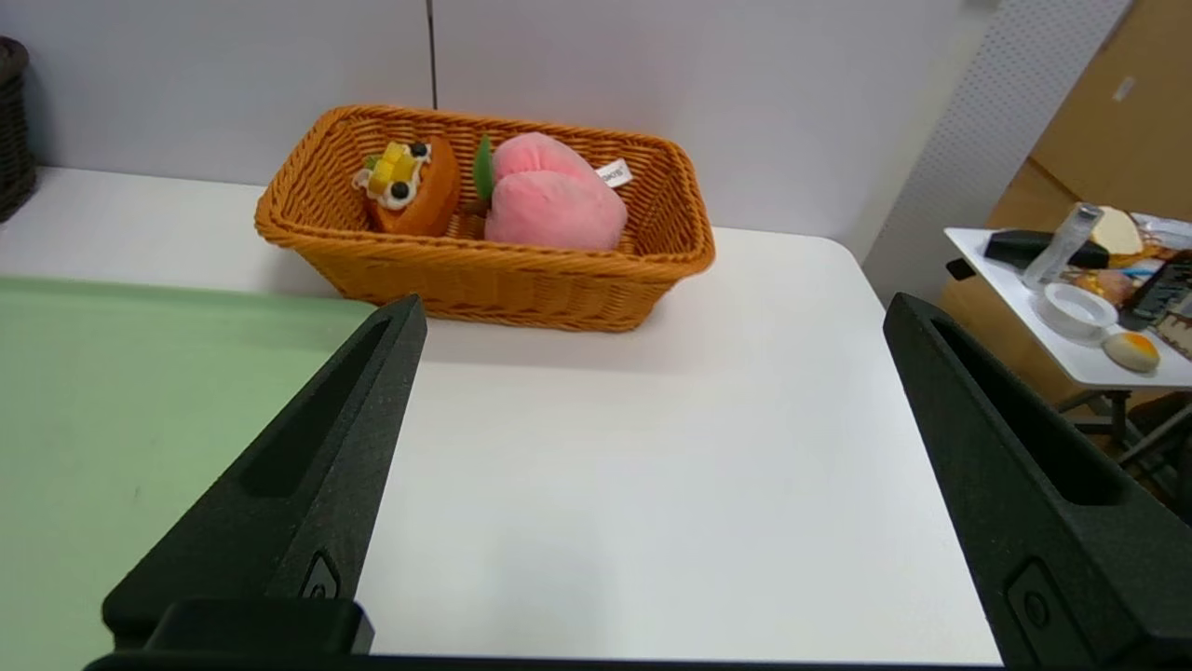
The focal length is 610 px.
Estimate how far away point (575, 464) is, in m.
0.371
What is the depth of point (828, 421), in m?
0.430
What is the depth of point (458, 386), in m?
0.405
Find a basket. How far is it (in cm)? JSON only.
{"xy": [494, 282], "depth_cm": 40.5}
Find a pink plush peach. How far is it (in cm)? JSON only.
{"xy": [556, 208], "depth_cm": 40.7}
